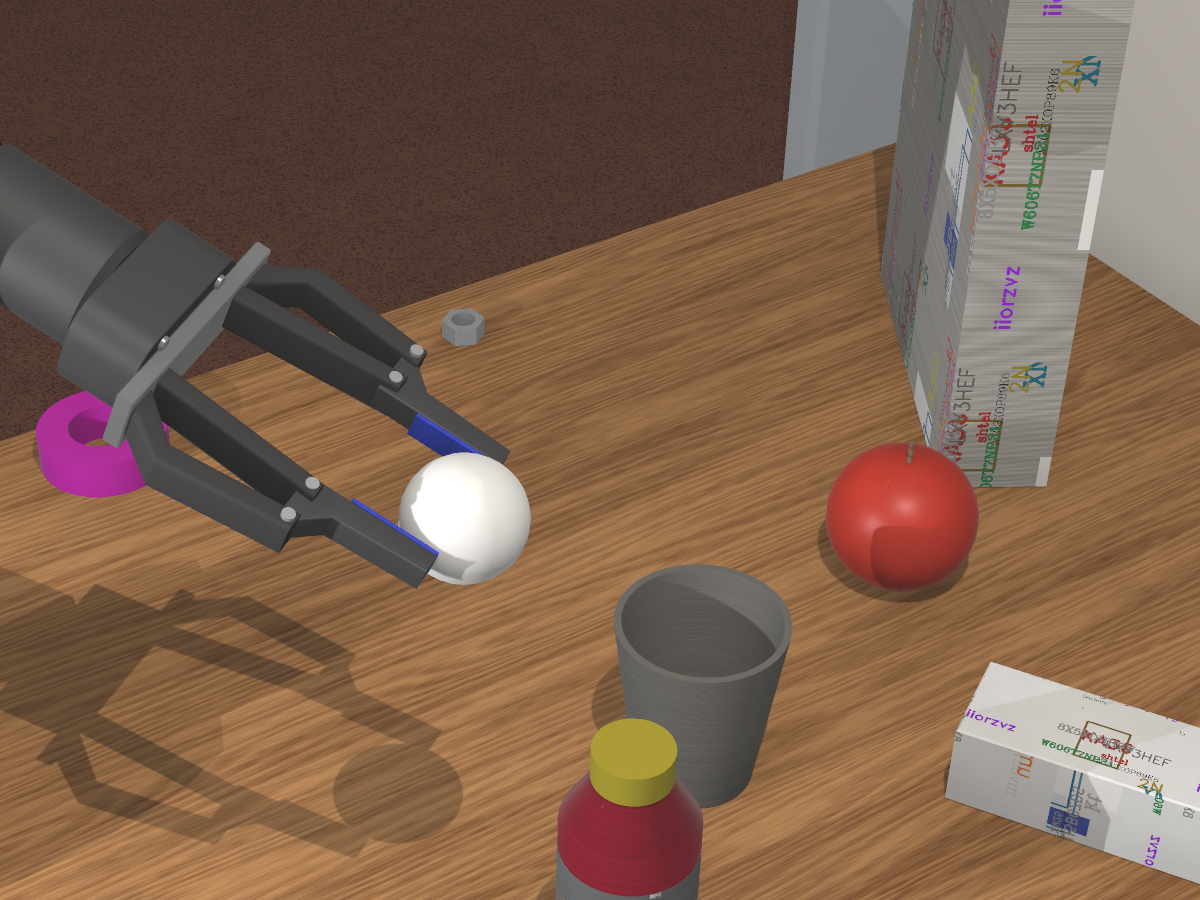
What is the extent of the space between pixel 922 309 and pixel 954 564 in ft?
0.556

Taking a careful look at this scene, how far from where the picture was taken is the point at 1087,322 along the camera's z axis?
1.219 m

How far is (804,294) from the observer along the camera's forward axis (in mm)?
1233

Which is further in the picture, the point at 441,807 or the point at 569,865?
the point at 441,807

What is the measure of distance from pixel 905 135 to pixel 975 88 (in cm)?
16.3

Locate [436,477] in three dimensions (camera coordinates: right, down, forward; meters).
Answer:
(-0.052, 0.009, 0.727)

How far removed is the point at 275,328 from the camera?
75.3 centimetres

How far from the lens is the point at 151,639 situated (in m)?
1.000

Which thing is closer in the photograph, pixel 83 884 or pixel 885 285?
pixel 83 884

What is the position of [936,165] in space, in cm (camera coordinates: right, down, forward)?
(16.1, -13.6, 109.7)

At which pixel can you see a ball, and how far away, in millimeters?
(467,516), 721 millimeters

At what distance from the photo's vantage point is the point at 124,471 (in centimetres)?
107.3

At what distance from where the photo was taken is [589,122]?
301.1 cm

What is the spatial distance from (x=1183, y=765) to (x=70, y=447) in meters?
0.525

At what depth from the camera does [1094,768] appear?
35.31 inches

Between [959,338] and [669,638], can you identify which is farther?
[959,338]

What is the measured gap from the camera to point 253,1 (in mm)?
3267

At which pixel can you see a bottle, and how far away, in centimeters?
(629, 821), 79.0 centimeters

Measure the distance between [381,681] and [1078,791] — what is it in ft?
0.970
